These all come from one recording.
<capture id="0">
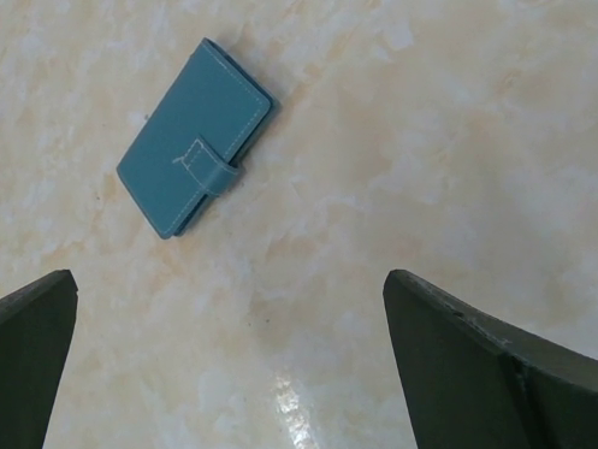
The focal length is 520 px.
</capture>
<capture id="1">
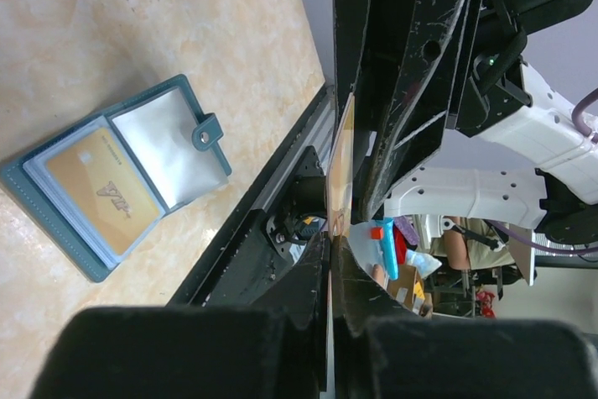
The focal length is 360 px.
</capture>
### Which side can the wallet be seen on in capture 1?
left

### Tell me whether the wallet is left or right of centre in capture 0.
left

